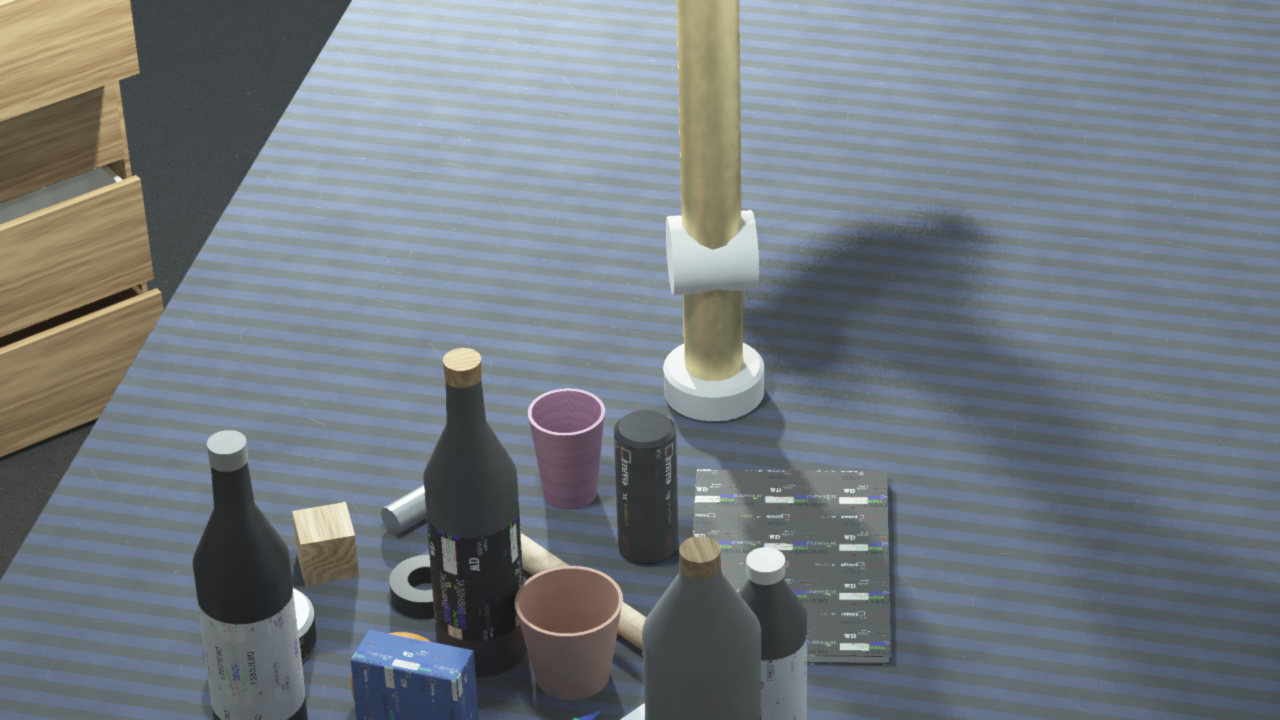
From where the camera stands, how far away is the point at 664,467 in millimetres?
2829

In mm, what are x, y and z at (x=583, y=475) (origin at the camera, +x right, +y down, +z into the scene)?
(-50, 102, 2930)

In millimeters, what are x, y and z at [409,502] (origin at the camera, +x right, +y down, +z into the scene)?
(-203, 125, 2927)

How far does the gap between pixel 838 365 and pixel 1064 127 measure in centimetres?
47.9

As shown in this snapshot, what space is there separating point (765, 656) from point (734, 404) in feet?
1.536

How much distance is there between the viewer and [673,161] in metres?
3.409

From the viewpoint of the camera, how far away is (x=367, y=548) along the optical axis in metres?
2.918

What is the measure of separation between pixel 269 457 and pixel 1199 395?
2.804ft

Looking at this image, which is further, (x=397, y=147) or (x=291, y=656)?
(x=397, y=147)

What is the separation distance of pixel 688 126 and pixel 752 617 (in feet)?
1.931

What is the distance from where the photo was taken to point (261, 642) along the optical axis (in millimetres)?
2624

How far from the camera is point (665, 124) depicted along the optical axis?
3467 millimetres

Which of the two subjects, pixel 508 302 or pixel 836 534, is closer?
pixel 836 534

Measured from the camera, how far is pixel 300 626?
2.782 meters

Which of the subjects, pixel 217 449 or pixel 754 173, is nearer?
pixel 217 449

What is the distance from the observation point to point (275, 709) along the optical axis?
2.669m

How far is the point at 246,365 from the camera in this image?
3142mm
